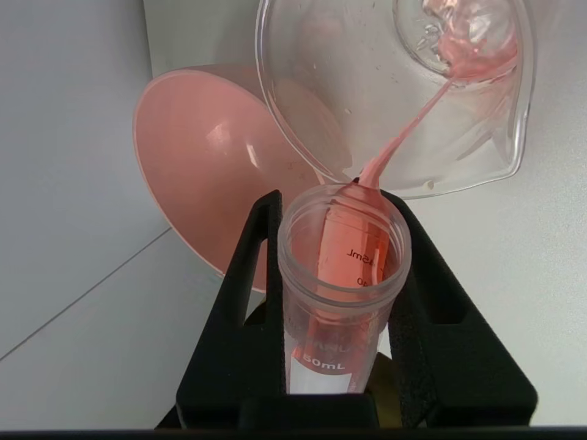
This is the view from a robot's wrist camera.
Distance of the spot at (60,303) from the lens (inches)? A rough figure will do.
Its depth is about 14 in.

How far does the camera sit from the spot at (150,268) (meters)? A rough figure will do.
About 0.45 m from the camera.

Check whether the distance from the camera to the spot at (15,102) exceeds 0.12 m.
yes

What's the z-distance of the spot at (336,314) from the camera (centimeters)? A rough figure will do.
The spot at (336,314) sits about 9 cm away.

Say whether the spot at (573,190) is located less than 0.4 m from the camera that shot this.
yes

